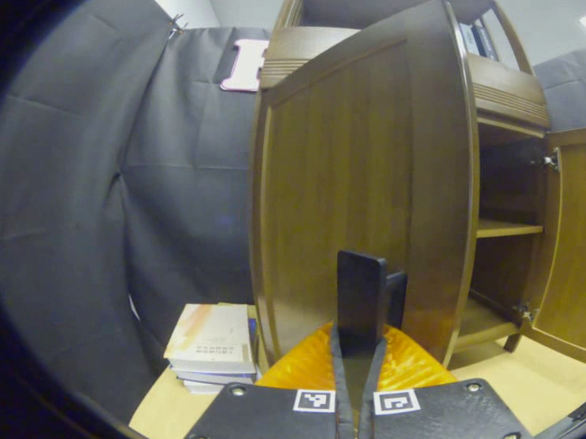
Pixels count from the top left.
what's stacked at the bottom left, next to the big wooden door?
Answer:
a stack of books
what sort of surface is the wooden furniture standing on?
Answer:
a pale yellowish tabletop or floor
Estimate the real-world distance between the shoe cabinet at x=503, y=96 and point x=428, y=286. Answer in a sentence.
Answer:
Measured point to point, the shoe cabinet at x=503, y=96 and point x=428, y=286 are 18.6 inches apart.
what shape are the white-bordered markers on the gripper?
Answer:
roughly square
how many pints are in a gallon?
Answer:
8 pints
